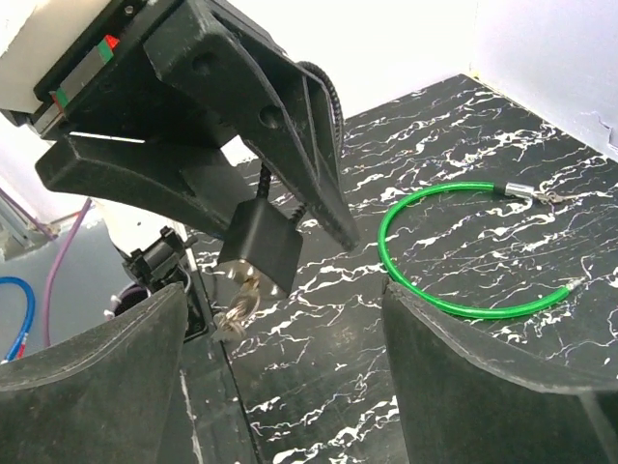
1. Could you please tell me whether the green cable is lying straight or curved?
It is curved.
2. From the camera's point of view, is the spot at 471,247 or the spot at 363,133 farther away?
The spot at 363,133.
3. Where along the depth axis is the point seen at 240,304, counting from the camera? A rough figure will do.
17 centimetres.
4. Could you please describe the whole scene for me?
A black robotic gripper reaches in over a black surface with white marble-like veins, with a dark block and a shiny metal piece near its fingers. A green cable with metal fittings at its ends lies on the surface, and two more dark gripper fingers fill the bottom of the view. Blue and purple cables can be seen on the left, and the background is mostly white.
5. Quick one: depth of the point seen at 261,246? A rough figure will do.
16 centimetres.
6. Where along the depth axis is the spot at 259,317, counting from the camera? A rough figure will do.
61 centimetres.
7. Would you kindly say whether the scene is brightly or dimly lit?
It is brightly lit.
